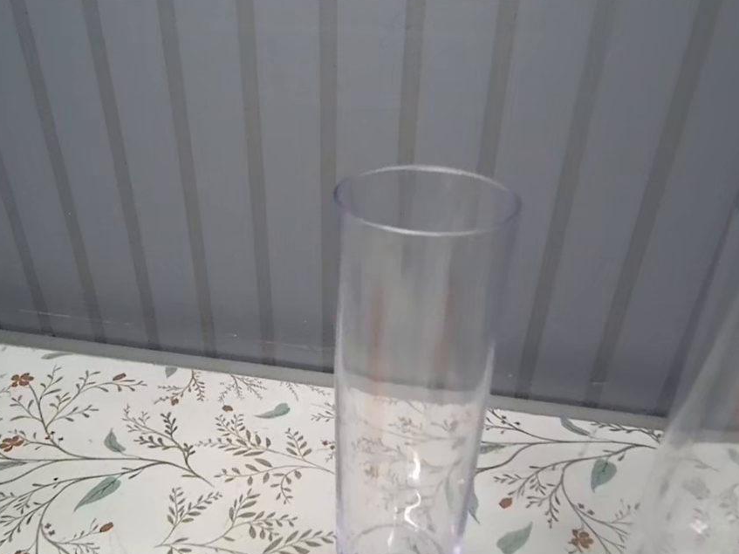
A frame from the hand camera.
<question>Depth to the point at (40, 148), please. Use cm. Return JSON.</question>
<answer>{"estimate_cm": 47.9}</answer>
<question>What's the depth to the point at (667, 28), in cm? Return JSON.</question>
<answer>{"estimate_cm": 37.4}</answer>
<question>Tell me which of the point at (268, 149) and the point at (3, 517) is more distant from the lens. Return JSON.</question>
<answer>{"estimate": "point at (268, 149)"}</answer>
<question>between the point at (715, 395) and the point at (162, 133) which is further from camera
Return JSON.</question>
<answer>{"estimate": "point at (162, 133)"}</answer>
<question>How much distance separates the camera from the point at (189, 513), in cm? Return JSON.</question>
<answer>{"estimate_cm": 36.1}</answer>
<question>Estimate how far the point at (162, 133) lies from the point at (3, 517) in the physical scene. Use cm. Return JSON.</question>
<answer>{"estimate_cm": 27.6}</answer>
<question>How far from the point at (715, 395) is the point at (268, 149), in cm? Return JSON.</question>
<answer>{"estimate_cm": 35.5}</answer>
